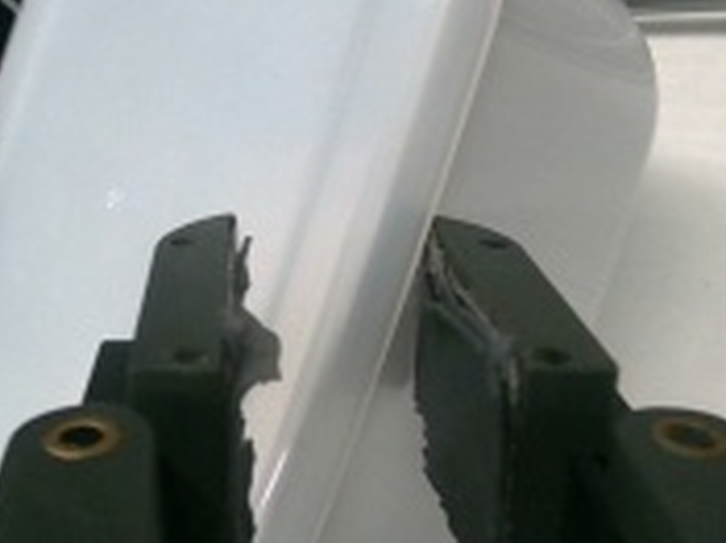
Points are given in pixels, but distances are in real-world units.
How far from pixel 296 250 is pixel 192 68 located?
0.06m

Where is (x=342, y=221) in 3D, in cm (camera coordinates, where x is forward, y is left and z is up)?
(11.3, 0.3, 0.6)

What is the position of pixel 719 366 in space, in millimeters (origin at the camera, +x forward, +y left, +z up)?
(346, -128, -34)

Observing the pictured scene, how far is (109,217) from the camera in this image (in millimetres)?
162

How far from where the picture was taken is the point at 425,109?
11.8 centimetres

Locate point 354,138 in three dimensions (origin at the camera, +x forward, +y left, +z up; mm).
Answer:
(121, 1, 18)

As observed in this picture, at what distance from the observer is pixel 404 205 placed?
11.5 cm

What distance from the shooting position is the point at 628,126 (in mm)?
212

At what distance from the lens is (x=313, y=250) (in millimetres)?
115

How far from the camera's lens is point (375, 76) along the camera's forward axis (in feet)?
0.41

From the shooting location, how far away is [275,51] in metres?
0.15

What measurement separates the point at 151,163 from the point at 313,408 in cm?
6.9

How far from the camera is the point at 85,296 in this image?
0.16 metres

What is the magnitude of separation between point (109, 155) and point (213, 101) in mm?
26

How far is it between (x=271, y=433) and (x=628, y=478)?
52 mm

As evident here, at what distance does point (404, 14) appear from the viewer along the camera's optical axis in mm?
126

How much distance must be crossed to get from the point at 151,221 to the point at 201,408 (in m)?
0.09
